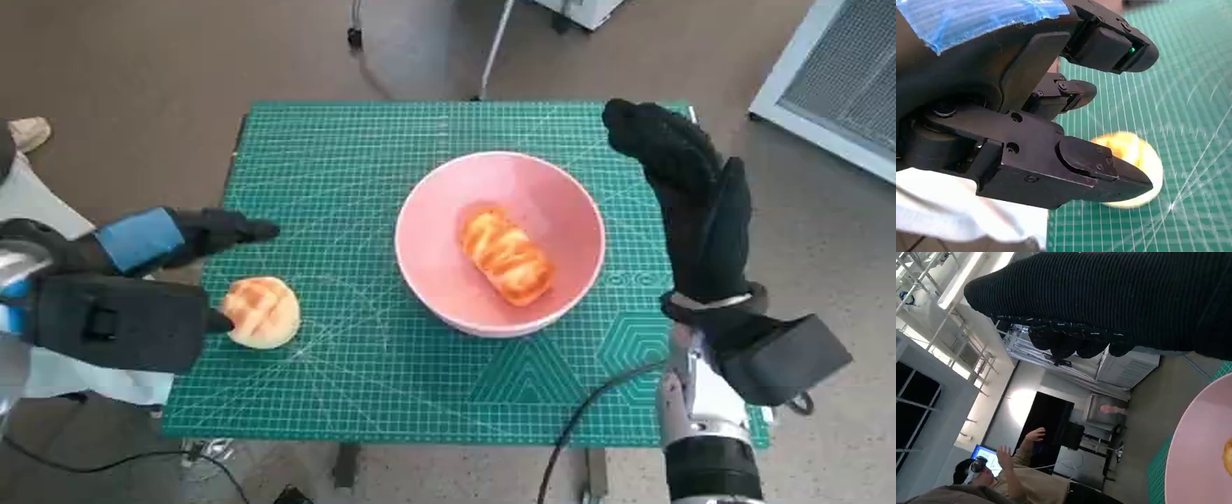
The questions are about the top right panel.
Question: How far apart are the spot at column 1154, row 97 and the bun at column 1136, row 151 in real space, point to point? Give it in centimetres. Digits only.
Answer: 10.6

Question: Depth reading at the bun at column 1136, row 151? Give it in centimetres. Digits only.
Answer: 20.6

Question: Depth of the spot at column 1211, row 22 from the viewer? Give it in centimetres. Digits only.
Answer: 31.3

Question: Straight-line distance, the spot at column 984, row 123 to the spot at column 946, row 99? Give it in centimetres. Digits only.
Answer: 1.2

Question: Depth reading at the spot at column 1132, row 162? Give it in centimetres. Digits only.
Answer: 20.1

Question: If you measured straight from the spot at column 1183, row 95 to the spot at column 1132, row 162 with a ruler, what would you get? Give it in centimetres. Digits only.
Answer: 12.6

